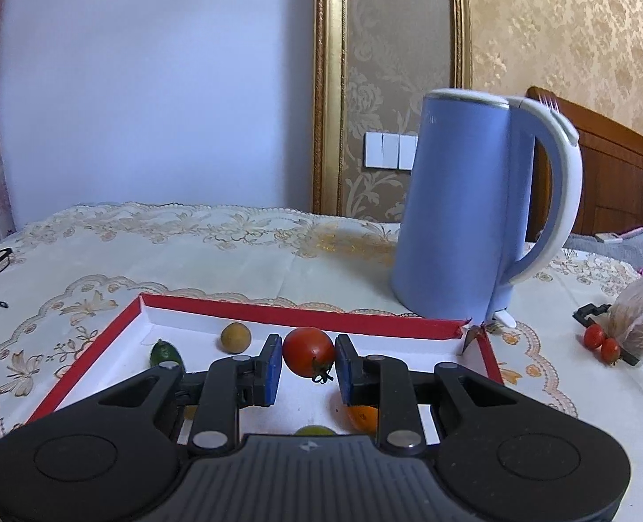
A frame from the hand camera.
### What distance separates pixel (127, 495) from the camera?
Close to 36 millimetres.

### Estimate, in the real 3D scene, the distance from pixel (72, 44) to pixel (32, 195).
About 580 millimetres, straight-line.

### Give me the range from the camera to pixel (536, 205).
It's about 796 millimetres away.

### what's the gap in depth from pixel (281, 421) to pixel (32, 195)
659 millimetres behind.

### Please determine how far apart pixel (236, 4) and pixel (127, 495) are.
1009 millimetres

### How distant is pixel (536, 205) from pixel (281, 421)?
912 millimetres

